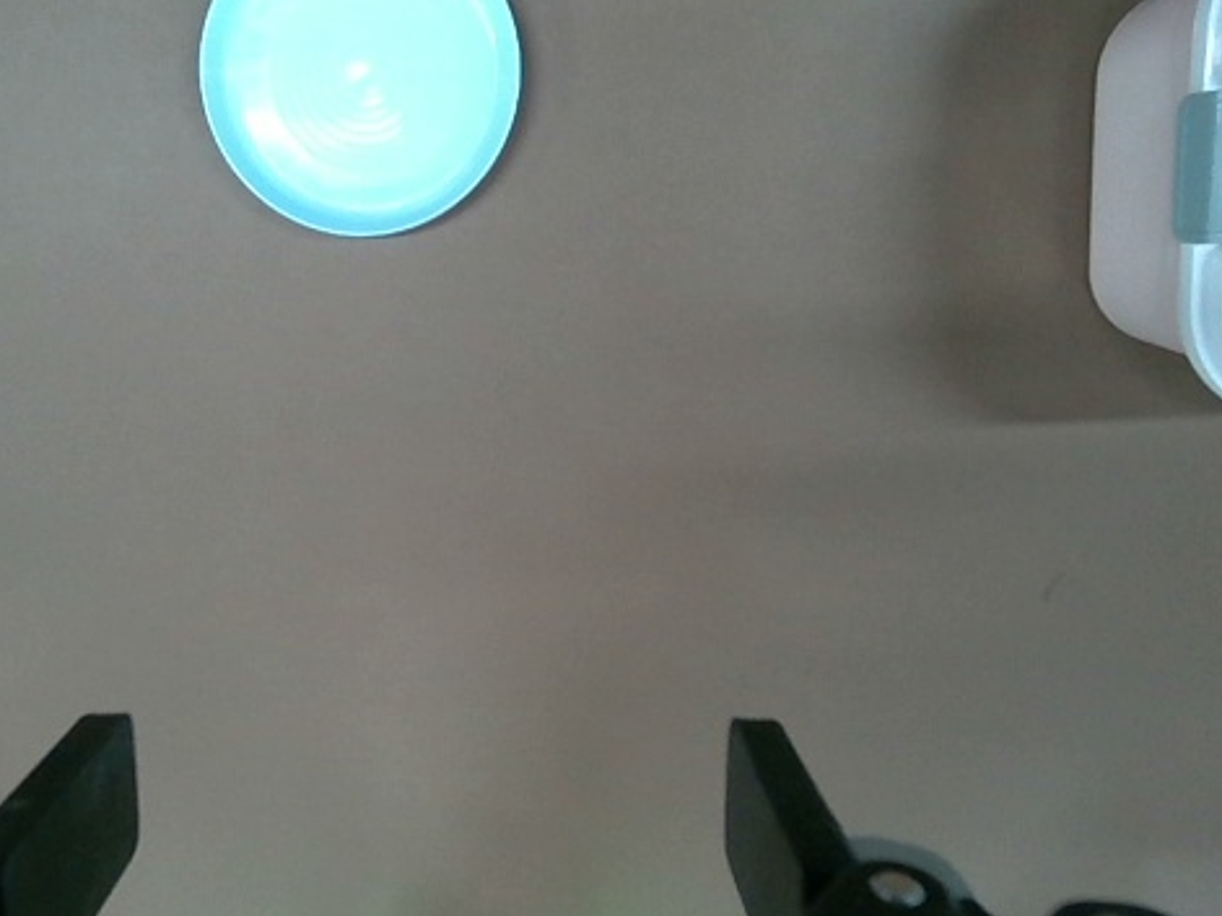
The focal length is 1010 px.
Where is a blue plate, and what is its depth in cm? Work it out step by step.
Position in the image: (361, 45)
Edges: (201, 68), (520, 68)
Apparent span = 520 − 201 = 319 px
Actual span ≈ 18.4 cm
Depth = focal length × actual span ÷ apparent span = 1010 × 18.4 ÷ 319 = 58.3 cm
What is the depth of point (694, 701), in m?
0.654
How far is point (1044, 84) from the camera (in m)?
0.575
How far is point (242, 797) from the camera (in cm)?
68.2
